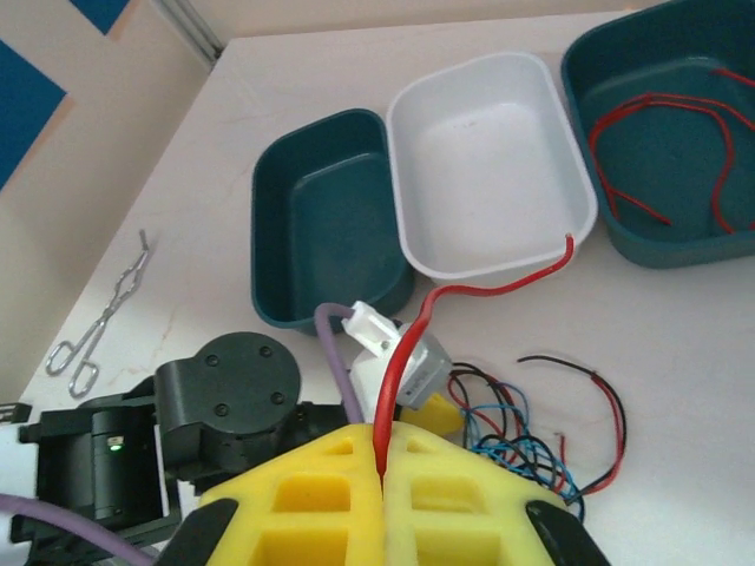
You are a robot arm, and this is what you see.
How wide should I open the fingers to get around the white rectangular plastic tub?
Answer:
0.163 metres
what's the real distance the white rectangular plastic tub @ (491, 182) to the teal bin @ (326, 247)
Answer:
0.193 metres
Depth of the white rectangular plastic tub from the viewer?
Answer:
0.480 metres
